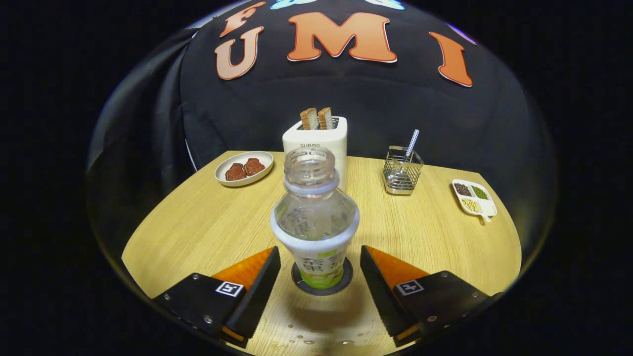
<question>Would you say the dark round coaster located at (x=322, y=290) is behind the wooden table located at (x=198, y=227), depth-wise, from the camera's view?</question>
<answer>No</answer>
<question>Would you say the white toaster located at (x=316, y=140) is behind the bottle located at (x=315, y=217), depth-wise, from the camera's view?</question>
<answer>Yes</answer>
<question>Would you say the surface at (x=353, y=263) is behind the surface at (x=399, y=105), depth-wise, from the camera's view?</question>
<answer>No</answer>
